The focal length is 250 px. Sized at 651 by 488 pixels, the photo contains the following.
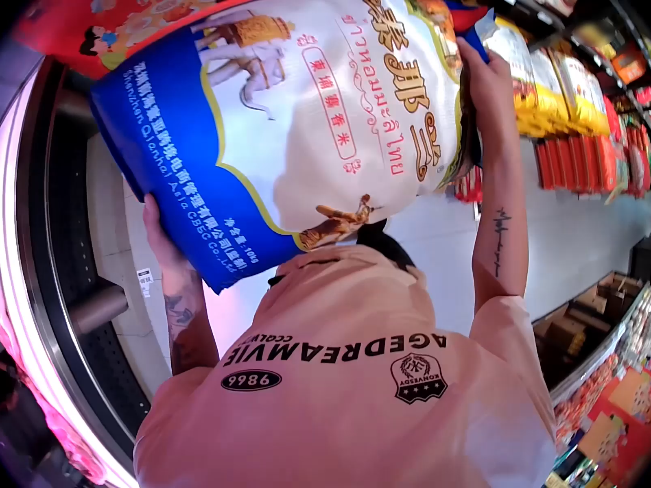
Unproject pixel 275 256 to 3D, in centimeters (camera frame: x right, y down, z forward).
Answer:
(-5.3, 1.3, 26.4)

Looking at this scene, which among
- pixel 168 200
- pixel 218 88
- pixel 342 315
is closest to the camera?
pixel 218 88

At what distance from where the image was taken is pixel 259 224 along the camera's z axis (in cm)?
22.7

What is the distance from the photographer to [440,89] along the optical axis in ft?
0.68

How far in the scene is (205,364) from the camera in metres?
0.30

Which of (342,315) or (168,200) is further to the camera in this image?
(342,315)

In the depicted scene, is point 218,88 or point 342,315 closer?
point 218,88

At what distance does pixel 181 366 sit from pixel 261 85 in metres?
0.37

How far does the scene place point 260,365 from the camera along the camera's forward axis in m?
0.21

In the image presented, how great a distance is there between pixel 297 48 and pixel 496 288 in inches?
14.35

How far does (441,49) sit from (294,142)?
0.634 ft

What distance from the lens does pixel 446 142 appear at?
0.24 meters

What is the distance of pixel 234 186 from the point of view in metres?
0.20

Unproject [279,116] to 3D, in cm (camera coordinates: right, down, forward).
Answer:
(-3.7, -10.2, 17.8)

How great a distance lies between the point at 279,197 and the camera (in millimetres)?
216

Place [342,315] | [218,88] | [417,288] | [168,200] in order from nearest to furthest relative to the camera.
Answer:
[218,88]
[168,200]
[342,315]
[417,288]

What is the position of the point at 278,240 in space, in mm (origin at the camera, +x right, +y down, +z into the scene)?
(-46, -4, 245)

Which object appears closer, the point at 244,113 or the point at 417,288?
the point at 244,113

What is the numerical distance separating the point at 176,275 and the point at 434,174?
0.33 m

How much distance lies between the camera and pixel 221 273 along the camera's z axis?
263mm

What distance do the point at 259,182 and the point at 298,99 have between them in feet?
0.25

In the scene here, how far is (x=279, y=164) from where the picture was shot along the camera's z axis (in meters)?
0.20

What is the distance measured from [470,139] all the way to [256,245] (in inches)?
11.33
